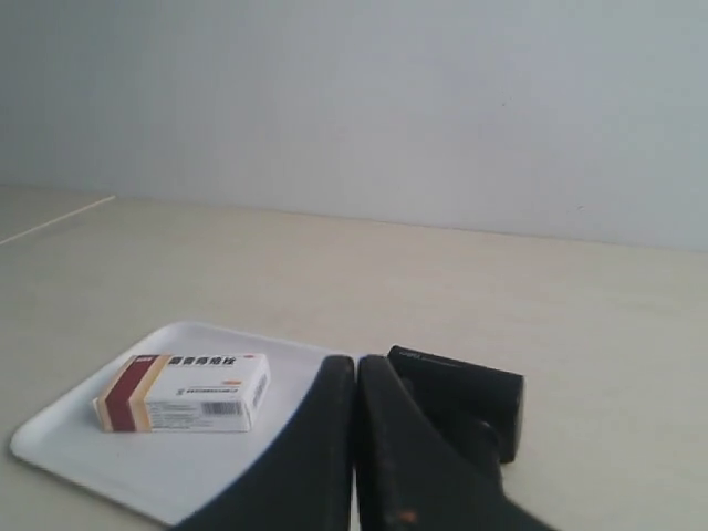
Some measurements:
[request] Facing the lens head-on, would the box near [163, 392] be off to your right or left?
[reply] Right.
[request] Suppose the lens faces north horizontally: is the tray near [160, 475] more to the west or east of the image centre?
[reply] West.
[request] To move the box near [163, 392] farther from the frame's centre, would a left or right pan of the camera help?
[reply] Right.
